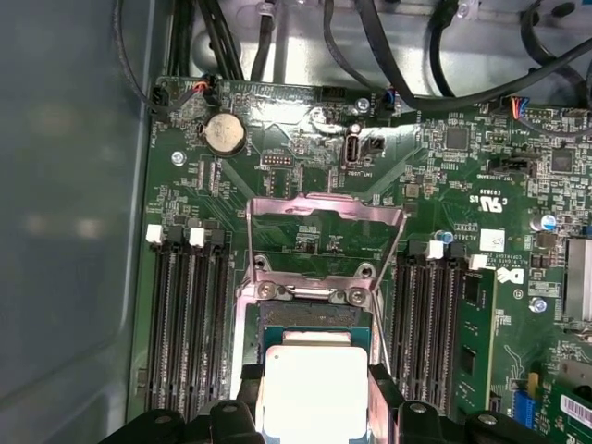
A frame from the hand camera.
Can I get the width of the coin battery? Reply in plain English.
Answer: Something like 0.021m.
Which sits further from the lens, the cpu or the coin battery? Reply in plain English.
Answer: The coin battery is further away.
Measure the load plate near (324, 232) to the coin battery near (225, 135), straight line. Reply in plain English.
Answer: Around 0.071m, point to point.
